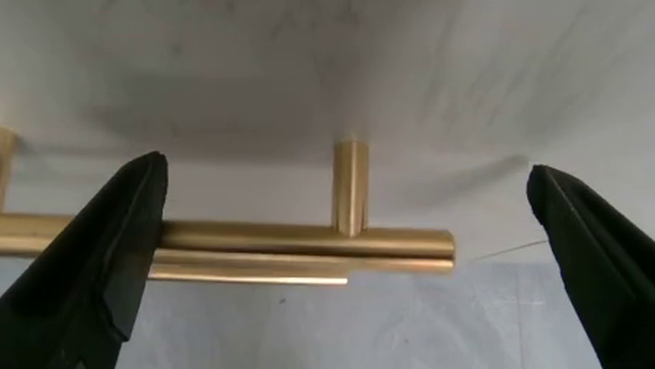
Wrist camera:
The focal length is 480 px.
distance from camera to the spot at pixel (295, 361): 494 millimetres
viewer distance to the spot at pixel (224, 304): 499 millimetres
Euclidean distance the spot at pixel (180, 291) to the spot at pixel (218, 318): 49 millimetres
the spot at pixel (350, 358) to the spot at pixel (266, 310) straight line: 102 millimetres
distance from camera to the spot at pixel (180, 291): 498 millimetres
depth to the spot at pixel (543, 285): 541 millimetres
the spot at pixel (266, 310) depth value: 502 millimetres
